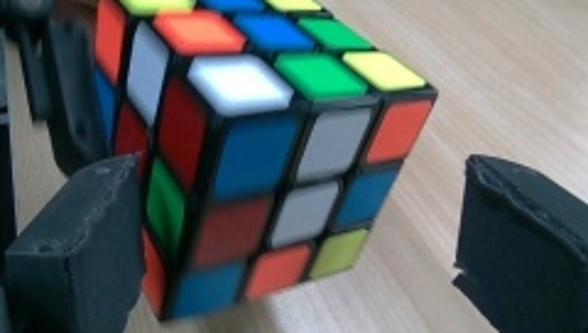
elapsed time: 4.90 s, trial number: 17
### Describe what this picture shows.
A scrambled puzzle cube with coloured squares is seen between two dark gripper jaws, above a light wood-like surface.

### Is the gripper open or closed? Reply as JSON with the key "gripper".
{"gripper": "open"}

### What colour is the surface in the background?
Light brown

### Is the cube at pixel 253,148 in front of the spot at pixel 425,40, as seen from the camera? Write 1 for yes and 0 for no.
1

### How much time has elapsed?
The elapsed time is 4.90 s.

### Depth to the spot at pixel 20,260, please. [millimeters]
62

